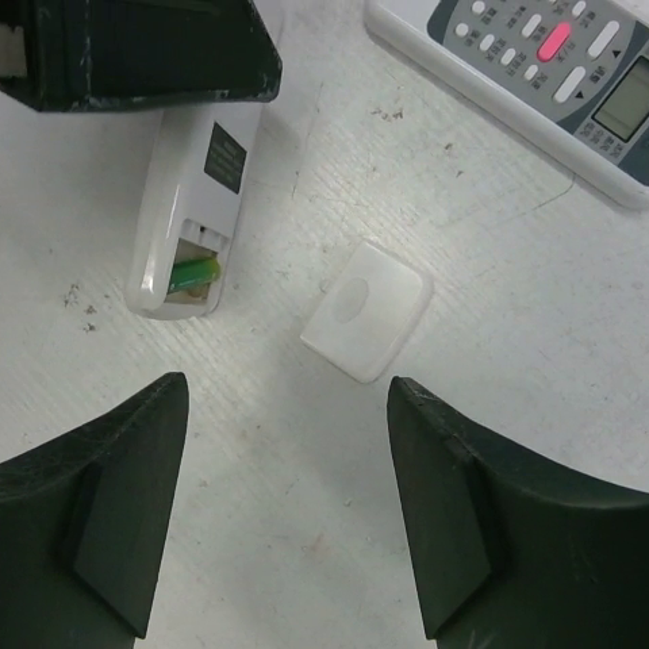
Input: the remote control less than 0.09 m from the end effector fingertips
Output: No.
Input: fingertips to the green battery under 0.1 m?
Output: Yes.
